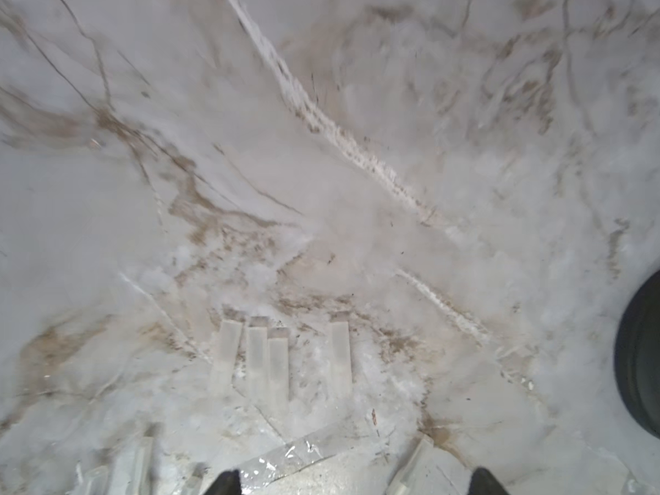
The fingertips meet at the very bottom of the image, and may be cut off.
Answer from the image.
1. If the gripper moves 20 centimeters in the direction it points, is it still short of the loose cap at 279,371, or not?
No.
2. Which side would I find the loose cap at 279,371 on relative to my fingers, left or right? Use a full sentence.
Relative to the end effector, the loose cap at 279,371 falls on the left.
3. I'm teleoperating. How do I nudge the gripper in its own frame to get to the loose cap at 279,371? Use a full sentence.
The fingertips will meet the loose cap at 279,371 after a gripper-frame move of 4.6 centimeters to the left, 5.4 centimeters down and 11.0 centimeters forward.
